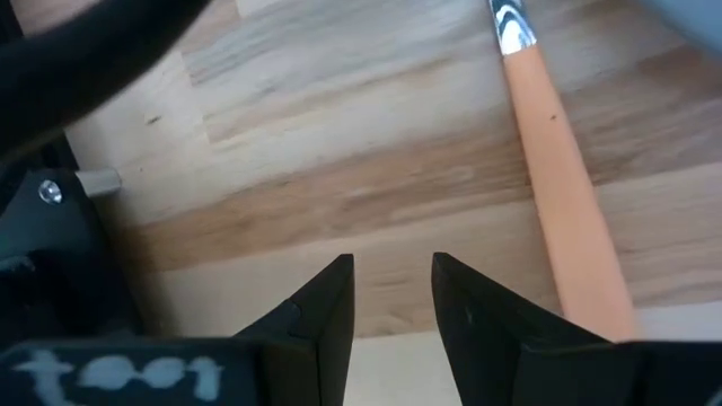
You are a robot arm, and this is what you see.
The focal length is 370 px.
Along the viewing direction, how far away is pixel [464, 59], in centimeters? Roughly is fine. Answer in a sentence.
Along the camera's viewing axis, pixel [464, 59] is 12 cm out.

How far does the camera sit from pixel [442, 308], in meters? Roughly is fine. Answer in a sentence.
The z-distance from the camera to pixel [442, 308] is 0.10 m.

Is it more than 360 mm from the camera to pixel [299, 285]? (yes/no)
no

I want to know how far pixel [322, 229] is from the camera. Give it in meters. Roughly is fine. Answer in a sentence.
Measured from the camera, pixel [322, 229] is 0.15 m away.

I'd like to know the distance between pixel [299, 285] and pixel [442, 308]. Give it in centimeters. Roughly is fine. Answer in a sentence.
Pixel [299, 285] and pixel [442, 308] sit about 8 cm from each other.

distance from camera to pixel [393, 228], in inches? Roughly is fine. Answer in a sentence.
The camera sees pixel [393, 228] at a depth of 5 in.

